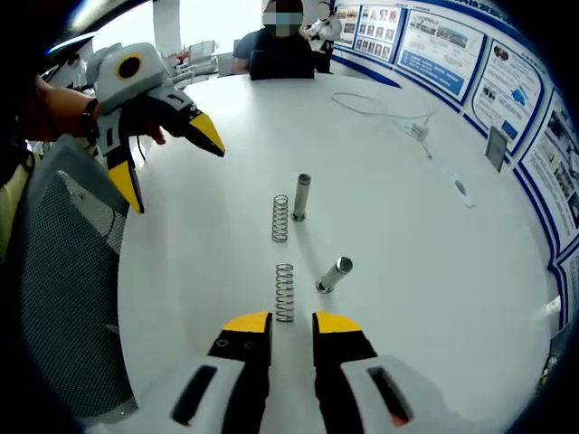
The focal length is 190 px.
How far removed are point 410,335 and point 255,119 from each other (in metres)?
0.41

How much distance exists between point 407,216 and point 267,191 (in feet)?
0.61

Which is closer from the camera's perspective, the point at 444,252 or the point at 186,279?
the point at 186,279

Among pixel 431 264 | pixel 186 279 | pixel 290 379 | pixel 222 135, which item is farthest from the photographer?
pixel 222 135

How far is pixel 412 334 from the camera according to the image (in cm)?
14.1

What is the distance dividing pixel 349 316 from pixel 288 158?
0.21 meters

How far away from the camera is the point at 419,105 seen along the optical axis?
588 mm

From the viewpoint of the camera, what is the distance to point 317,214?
8.29 inches

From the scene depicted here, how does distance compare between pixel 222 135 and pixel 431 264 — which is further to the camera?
pixel 222 135

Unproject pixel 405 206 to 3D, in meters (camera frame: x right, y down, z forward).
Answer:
(0.156, -0.023, 0.231)

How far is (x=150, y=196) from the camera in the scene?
8.15 inches

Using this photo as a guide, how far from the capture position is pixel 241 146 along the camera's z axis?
0.889ft

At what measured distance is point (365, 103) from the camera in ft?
1.44

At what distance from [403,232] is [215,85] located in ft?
2.17

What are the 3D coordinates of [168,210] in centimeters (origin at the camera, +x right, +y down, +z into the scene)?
(-15.2, -1.6, 19.8)

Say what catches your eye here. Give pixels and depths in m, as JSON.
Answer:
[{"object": "spring", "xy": [285, 291], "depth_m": 0.163}]

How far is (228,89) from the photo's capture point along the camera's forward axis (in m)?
0.44

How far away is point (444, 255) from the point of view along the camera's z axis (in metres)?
0.19
